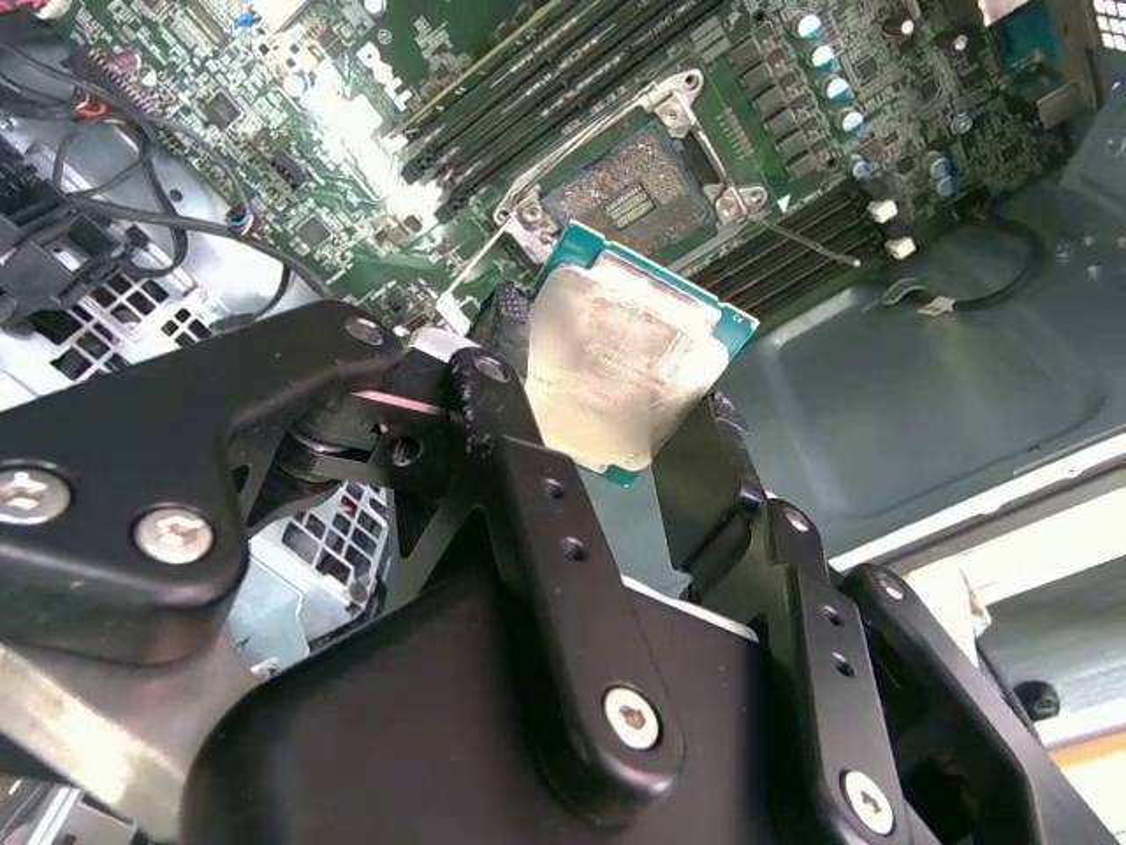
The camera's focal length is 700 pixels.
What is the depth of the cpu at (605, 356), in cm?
14.7
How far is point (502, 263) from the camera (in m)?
0.319
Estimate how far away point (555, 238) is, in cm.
30.7
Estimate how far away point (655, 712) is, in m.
0.065
